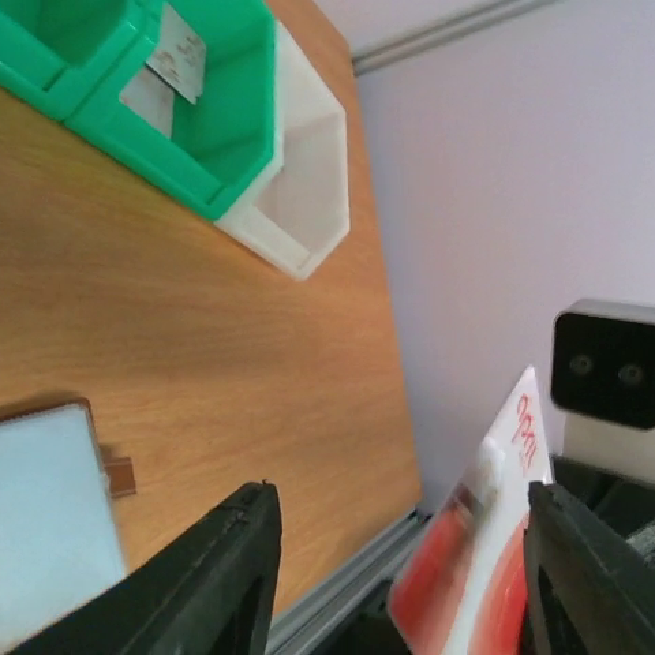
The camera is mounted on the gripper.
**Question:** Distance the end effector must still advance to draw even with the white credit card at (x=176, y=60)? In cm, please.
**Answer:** Still 37.7 cm.

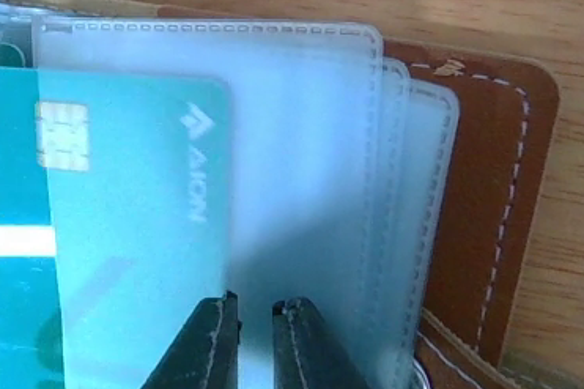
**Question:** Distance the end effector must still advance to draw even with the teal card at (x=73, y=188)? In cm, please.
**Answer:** Still 1.0 cm.

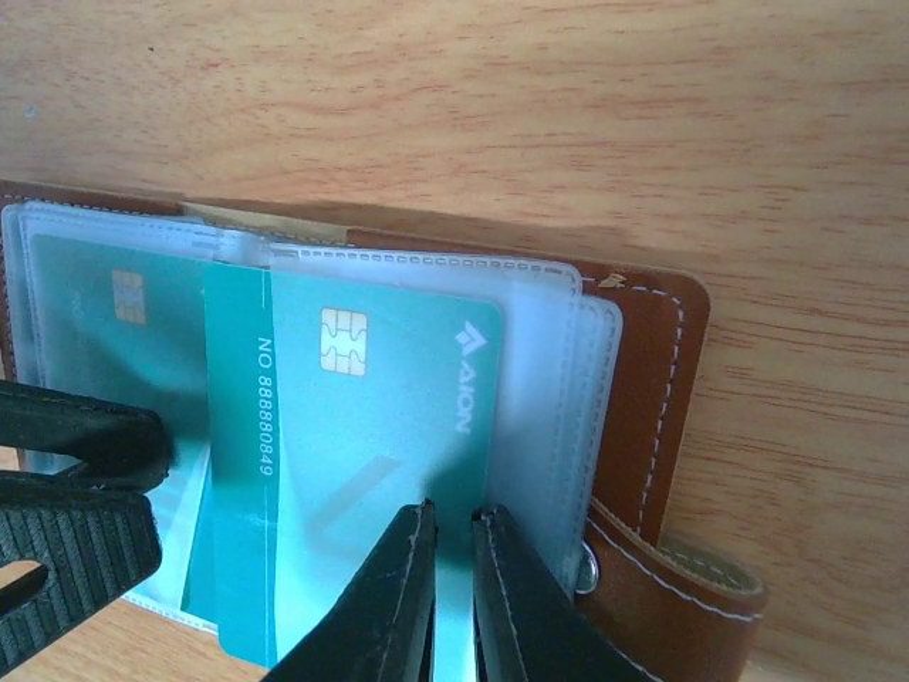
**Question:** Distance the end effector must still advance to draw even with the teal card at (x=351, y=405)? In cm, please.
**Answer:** Still 0.9 cm.

